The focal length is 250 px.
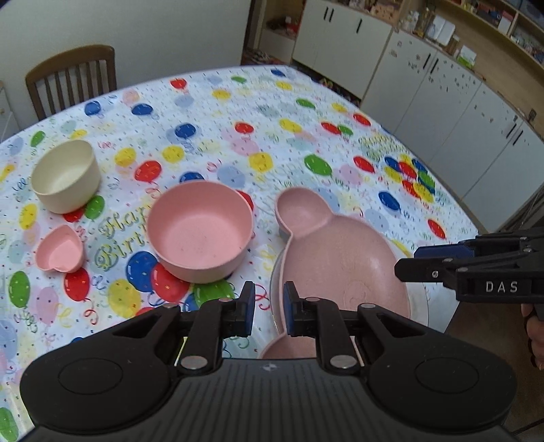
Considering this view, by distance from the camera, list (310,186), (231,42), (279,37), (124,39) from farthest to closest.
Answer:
(279,37) → (231,42) → (124,39) → (310,186)

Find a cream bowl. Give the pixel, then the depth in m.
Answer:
[65, 177], 0.310 m

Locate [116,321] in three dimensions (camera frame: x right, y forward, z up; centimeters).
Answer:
(-16.5, 22.7, -10.3)

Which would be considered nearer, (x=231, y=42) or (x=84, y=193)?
(x=84, y=193)

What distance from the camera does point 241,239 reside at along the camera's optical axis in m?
0.30

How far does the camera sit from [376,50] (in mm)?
1643

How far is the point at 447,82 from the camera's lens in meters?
1.32

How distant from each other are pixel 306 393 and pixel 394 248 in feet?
0.99

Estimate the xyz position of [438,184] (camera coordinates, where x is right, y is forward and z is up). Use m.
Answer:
(0.393, 0.490, 0.098)

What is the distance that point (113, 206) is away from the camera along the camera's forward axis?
0.30 metres

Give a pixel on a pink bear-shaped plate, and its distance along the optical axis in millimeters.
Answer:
[340,258], 296 millimeters

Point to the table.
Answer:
[238,143]

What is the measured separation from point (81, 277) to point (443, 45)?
255.1 centimetres

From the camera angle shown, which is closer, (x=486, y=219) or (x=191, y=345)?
(x=191, y=345)

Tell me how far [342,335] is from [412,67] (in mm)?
2226

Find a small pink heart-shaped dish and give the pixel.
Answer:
[60,252]

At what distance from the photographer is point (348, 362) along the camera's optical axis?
2.29 inches

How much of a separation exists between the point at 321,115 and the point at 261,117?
0.495ft

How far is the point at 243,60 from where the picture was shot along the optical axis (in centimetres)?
249.4

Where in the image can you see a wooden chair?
[72, 62]

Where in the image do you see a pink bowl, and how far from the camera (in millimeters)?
(201, 231), 308 millimeters

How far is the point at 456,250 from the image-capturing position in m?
0.17

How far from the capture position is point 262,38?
254.6cm
